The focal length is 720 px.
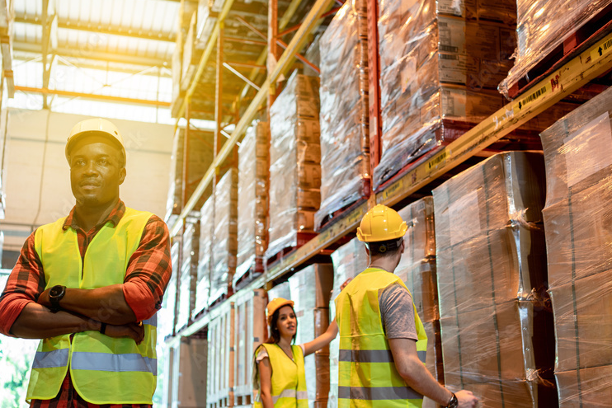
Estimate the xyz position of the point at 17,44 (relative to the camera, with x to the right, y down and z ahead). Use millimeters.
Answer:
(-7652, -4248, 18843)

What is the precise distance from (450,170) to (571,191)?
1.34 m

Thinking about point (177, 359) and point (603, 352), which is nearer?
point (603, 352)

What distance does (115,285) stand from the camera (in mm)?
1979

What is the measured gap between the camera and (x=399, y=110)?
4496mm

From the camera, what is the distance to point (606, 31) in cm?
286

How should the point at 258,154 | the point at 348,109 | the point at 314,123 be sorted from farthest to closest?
1. the point at 258,154
2. the point at 314,123
3. the point at 348,109

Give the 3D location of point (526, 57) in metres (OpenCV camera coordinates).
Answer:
(1.02, -0.68, 3.38)

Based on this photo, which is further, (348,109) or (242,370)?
(242,370)

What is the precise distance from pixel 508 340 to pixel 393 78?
205 centimetres

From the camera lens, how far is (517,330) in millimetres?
3066

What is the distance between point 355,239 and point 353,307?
200cm

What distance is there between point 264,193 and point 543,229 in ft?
15.7

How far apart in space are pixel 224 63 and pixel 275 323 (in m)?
6.81

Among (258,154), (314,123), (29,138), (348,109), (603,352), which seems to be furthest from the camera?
(29,138)

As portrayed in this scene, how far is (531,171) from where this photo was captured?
3.31m

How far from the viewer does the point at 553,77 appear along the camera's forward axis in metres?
3.23

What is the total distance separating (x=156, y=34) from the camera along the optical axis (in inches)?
742

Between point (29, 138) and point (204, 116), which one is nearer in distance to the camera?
point (204, 116)

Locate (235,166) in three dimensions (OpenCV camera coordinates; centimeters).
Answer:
(-96, -50, 970)

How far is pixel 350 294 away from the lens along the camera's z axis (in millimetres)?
3161

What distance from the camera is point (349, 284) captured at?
3248 millimetres

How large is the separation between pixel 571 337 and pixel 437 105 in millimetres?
1682
